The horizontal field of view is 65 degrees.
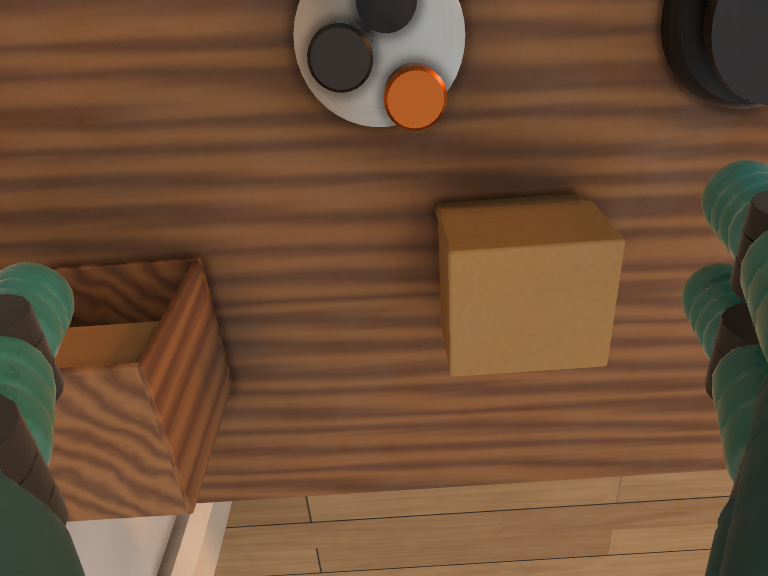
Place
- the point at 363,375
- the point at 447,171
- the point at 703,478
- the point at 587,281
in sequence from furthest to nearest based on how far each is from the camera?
the point at 703,478 > the point at 363,375 > the point at 447,171 > the point at 587,281

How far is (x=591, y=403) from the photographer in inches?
20.26

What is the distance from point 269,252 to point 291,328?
0.068m

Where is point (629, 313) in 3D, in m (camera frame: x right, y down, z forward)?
(0.192, 0.020, 0.469)

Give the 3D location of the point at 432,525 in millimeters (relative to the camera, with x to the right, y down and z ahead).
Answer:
(145, 711, 1798)

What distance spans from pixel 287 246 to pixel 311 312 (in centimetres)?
5.8

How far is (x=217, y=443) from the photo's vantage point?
1.739ft

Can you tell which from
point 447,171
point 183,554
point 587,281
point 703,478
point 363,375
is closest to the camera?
point 587,281

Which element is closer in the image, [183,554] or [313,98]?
[313,98]

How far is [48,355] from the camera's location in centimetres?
11.1

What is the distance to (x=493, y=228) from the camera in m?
0.361

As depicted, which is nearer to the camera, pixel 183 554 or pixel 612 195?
pixel 612 195

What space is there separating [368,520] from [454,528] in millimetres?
261

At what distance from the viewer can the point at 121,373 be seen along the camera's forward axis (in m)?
0.327

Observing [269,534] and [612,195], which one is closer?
[612,195]

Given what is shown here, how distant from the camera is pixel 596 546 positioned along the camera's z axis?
6.107ft

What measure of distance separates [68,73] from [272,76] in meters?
0.126

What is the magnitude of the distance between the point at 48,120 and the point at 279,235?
0.535ft

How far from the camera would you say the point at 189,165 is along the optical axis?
1.320 ft

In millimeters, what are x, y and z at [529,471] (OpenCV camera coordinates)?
(134, 169, 555)

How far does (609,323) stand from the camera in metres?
0.364

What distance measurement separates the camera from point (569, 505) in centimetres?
176.4

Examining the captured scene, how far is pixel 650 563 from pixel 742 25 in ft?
6.545
